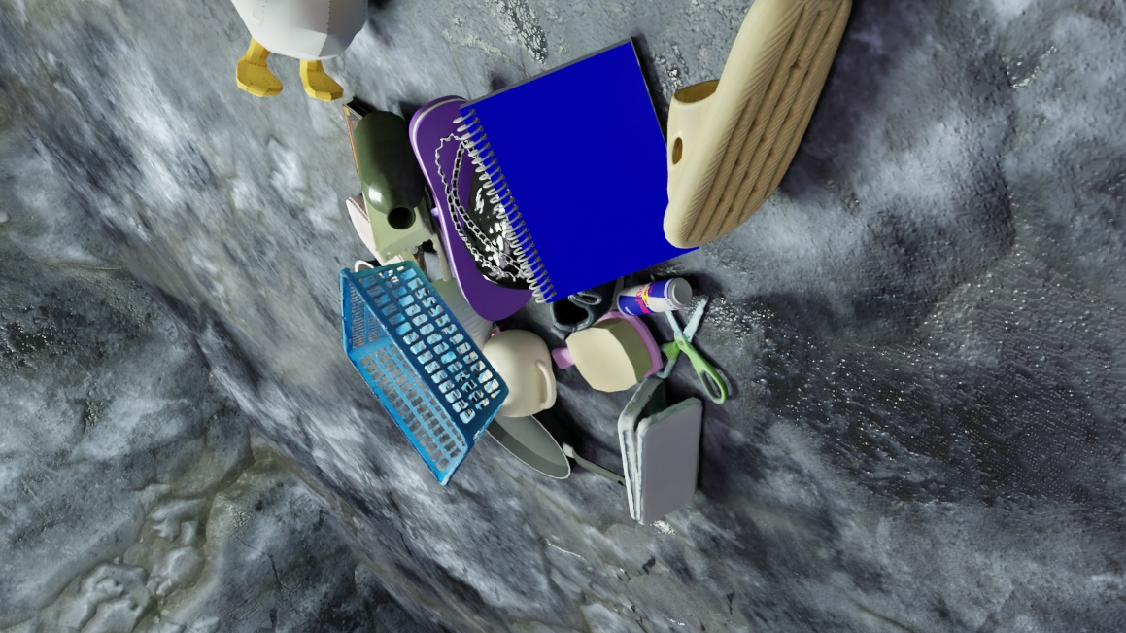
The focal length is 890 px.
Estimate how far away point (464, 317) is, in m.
1.20
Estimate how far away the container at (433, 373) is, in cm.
118.3
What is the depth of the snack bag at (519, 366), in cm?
129.9
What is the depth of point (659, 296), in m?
0.93
